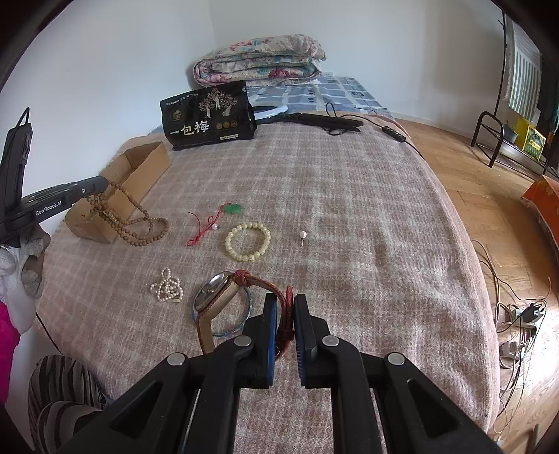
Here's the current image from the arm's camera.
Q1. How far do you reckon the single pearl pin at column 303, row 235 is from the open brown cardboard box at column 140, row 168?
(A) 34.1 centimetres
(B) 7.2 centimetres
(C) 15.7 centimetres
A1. (A)

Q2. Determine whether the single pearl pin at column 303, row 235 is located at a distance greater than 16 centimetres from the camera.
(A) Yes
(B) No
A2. (A)

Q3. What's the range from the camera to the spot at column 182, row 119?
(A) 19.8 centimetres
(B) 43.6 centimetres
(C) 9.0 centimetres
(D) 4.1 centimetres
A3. (B)

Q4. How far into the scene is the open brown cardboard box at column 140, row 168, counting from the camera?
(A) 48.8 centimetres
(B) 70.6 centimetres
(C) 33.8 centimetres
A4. (C)

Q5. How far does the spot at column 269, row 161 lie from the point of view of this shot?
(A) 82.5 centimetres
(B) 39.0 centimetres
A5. (B)

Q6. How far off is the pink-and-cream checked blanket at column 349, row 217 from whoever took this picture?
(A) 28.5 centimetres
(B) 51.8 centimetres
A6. (A)

